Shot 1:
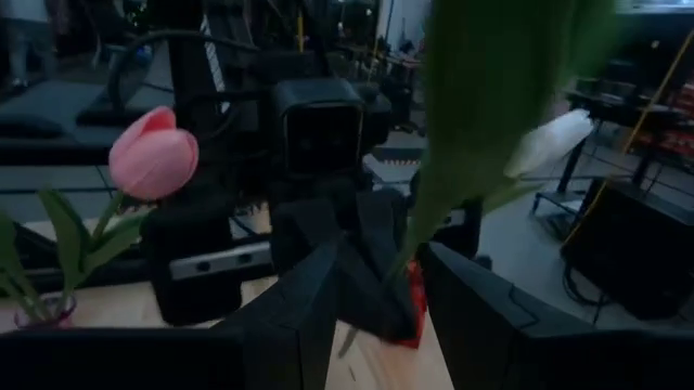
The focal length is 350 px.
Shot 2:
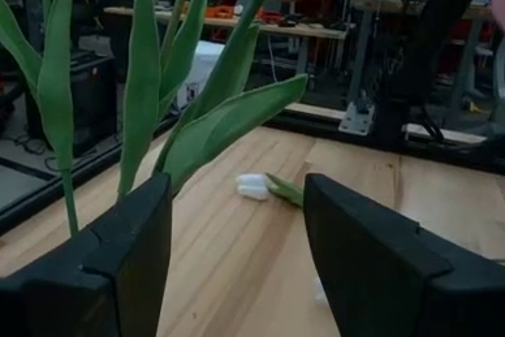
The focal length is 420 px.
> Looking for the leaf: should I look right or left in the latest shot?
left
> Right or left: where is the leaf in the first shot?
left
